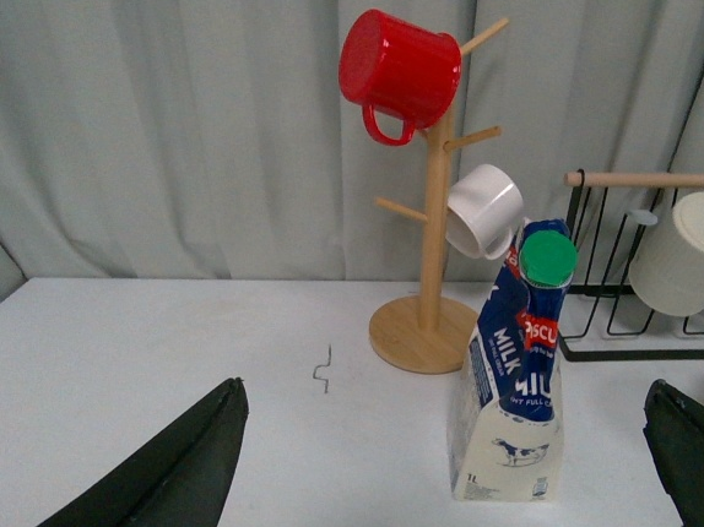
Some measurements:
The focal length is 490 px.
how far ahead along the gripper direction is the cup at 399,70
No need to be exact. Tell me briefly. -> Around 0.29 meters forward.
